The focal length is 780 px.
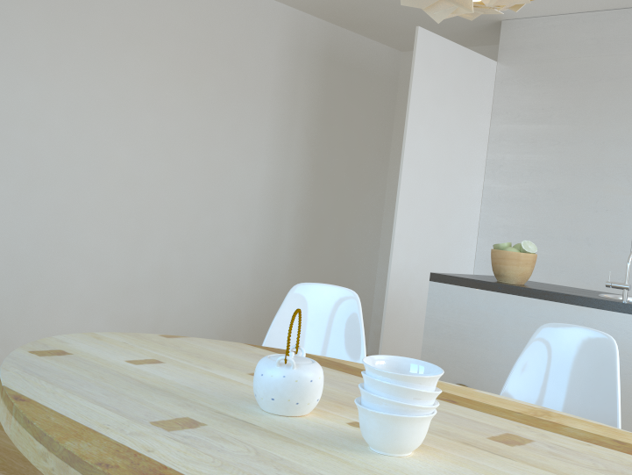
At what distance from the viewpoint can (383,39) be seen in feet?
21.1

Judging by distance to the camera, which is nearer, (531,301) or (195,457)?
(195,457)

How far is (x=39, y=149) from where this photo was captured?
451 centimetres

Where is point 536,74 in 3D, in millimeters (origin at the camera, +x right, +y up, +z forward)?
(1518, 1120, 5241)

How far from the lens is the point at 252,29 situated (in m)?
5.56

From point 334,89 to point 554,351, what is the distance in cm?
418

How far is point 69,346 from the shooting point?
207cm

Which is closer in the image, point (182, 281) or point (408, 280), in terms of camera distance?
point (408, 280)

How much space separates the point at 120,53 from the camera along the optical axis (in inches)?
190

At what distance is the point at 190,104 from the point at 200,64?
28cm

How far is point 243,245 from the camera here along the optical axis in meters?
5.71

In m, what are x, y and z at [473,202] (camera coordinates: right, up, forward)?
(1.11, 0.25, 5.41)

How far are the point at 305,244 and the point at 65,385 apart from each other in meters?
4.56

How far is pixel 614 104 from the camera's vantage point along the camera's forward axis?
485cm

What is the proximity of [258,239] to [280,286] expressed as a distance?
1.48ft

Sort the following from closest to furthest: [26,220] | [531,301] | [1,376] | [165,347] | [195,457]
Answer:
[195,457]
[1,376]
[165,347]
[531,301]
[26,220]

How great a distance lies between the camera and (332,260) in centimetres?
643

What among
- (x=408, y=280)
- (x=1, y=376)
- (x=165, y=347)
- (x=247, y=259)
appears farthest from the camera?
(x=247, y=259)

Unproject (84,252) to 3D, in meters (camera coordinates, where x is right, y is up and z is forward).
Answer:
(-1.41, -0.09, 4.79)

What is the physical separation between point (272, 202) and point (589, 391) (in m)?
3.83

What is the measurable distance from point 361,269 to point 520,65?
89.5 inches

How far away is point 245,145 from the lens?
5.63 meters

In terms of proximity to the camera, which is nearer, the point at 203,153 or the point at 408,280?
the point at 408,280
